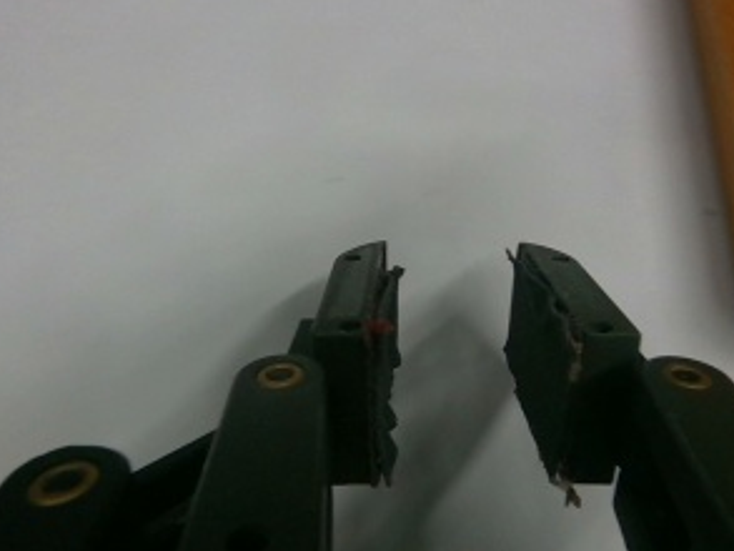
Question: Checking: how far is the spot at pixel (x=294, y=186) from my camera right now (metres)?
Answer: 0.133 m

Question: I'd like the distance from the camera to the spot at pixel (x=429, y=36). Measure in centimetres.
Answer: 15.4 cm

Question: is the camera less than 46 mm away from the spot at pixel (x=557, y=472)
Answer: No

